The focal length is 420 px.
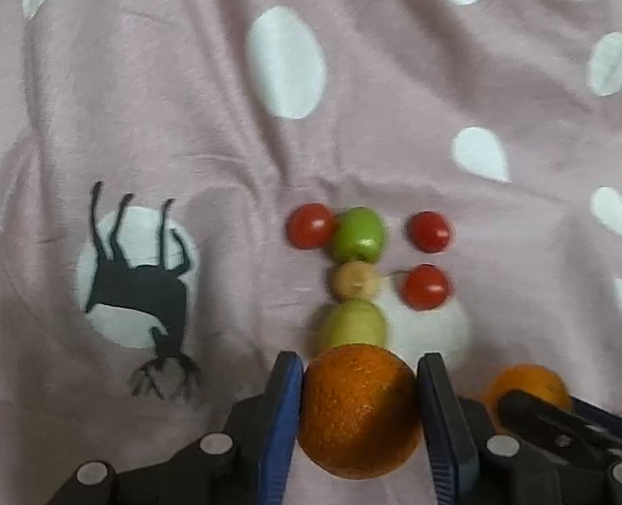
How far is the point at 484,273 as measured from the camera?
281 mm

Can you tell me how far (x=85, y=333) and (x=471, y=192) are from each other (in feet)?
0.872

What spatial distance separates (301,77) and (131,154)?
0.369 ft

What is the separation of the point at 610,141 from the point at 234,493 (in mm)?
501

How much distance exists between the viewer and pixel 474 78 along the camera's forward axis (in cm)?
30.2

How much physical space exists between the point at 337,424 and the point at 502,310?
20.4cm

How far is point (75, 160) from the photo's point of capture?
17.8cm

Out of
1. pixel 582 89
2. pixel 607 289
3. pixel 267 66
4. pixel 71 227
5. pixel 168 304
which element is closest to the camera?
pixel 71 227

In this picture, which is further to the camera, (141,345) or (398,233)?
(398,233)

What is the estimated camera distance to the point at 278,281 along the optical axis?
24.1 cm

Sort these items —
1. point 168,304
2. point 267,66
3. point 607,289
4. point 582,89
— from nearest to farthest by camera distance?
point 168,304
point 267,66
point 607,289
point 582,89

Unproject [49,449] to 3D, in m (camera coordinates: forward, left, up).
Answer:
(0.145, 0.118, -0.084)

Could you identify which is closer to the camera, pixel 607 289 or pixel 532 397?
pixel 532 397

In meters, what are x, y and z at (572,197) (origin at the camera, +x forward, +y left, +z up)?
(0.380, -0.272, 0.060)

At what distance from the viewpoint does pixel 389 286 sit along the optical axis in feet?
0.843

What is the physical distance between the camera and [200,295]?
0.205m

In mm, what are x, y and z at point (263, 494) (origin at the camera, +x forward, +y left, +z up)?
(72, 10, -47)

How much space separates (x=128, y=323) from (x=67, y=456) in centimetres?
7.2

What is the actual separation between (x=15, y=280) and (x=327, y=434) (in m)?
0.163

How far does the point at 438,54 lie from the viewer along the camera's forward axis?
0.944ft

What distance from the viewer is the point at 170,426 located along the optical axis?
17.7cm

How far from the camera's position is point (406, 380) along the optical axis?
0.108 meters

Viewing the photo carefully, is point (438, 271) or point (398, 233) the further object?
point (398, 233)
